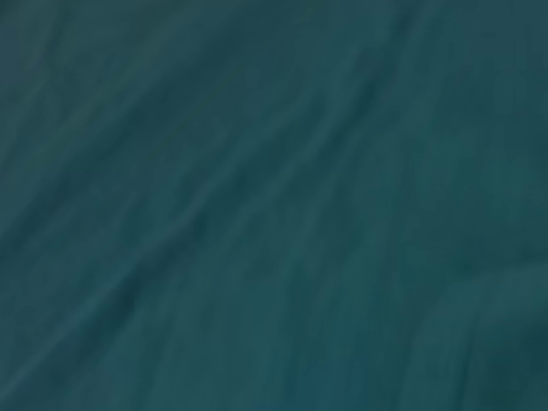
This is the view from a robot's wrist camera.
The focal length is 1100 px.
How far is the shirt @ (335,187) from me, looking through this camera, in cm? The camera sees the shirt @ (335,187) at a depth of 39 cm.
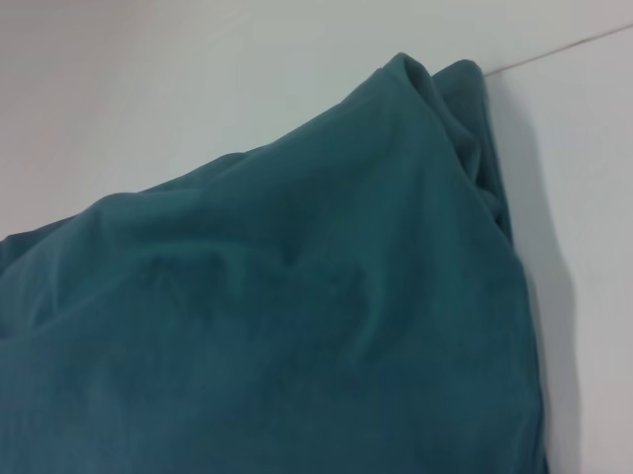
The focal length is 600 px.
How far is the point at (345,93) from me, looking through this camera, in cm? The camera sees the point at (345,93) at a depth of 38 cm.
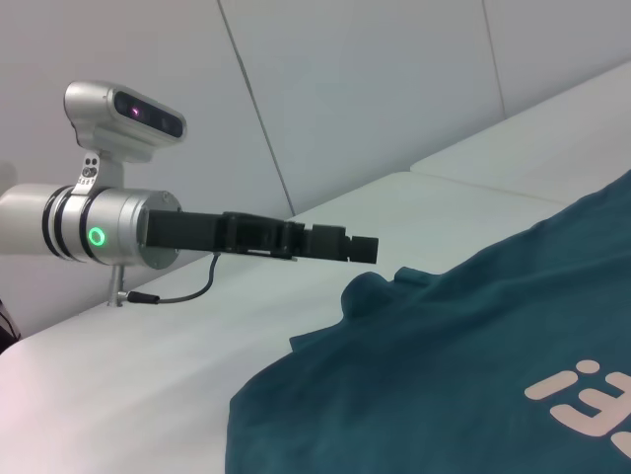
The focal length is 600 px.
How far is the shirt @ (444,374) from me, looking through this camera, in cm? The camera sees the shirt @ (444,374) at a depth of 41 cm.
